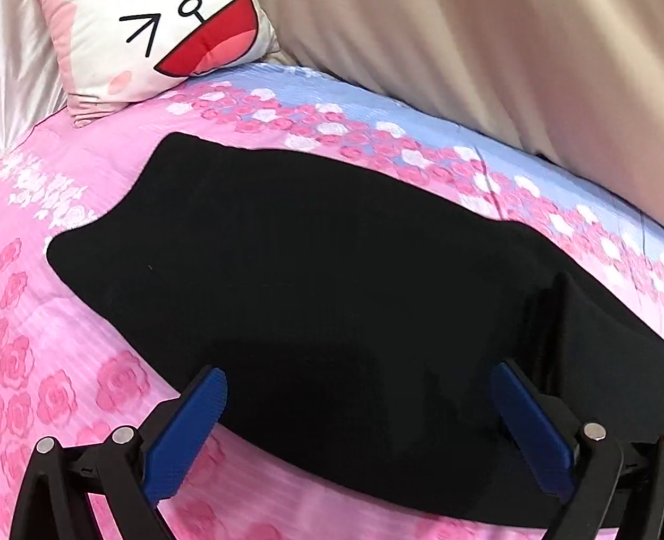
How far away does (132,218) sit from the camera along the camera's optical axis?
0.197 m

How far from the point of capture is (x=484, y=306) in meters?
0.190

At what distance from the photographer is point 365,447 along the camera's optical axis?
13.3 cm

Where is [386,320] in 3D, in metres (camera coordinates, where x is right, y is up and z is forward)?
(0.030, -0.028, 0.176)

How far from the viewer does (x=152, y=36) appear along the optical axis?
31.1 cm

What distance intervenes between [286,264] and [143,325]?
0.291ft

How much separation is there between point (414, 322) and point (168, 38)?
1.555 feet

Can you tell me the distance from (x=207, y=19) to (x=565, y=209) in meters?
0.563

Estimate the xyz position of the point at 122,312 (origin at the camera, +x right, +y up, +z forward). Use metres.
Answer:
(-0.114, -0.023, 0.150)

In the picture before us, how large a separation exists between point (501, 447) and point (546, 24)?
39.4cm

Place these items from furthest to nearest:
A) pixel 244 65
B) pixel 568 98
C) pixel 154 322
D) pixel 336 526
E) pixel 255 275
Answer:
pixel 244 65, pixel 568 98, pixel 255 275, pixel 154 322, pixel 336 526

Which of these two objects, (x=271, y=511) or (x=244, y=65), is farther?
(x=244, y=65)

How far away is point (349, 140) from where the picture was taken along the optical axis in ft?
1.146

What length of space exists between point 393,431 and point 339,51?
492 millimetres

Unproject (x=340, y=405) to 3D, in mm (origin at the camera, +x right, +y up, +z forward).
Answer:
(3, -64, 144)

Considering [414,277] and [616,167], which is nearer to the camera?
[414,277]

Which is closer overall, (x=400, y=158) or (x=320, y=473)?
(x=320, y=473)

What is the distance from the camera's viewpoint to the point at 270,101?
1.307 feet

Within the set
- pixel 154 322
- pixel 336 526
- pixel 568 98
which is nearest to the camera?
pixel 336 526

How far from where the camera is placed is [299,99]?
0.412m

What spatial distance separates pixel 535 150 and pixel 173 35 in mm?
551

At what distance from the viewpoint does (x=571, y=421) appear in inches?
2.57

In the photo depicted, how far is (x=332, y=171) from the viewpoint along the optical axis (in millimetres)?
233
